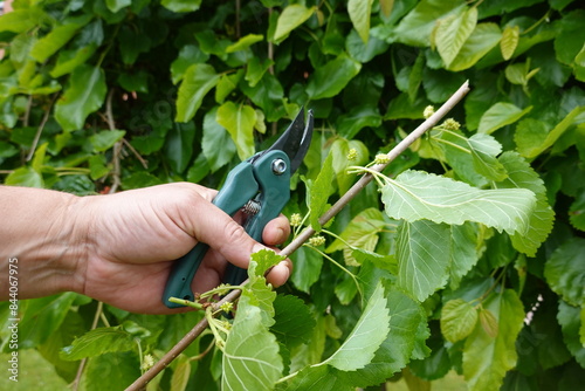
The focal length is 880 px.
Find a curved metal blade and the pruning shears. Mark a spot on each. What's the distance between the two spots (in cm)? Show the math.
Curved metal blade: at (295, 139), depth ≈ 74.2 cm
Pruning shears: at (252, 198), depth ≈ 73.5 cm
Offset across the image ≈ 6.1 cm
Depth offset = 74.2 - 73.5 = 0.7 cm
Straight-line distance = sqrt(offset across the image^2 + depth offset^2) = sqrt(6.1^2 + 0.7^2) = 6.1 cm
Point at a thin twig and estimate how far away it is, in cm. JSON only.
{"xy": [115, 145], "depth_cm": 110.7}
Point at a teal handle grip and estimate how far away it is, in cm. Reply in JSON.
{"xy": [195, 255], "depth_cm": 74.7}
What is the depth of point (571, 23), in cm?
83.0
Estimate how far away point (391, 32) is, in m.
0.901
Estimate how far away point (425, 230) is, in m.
0.637
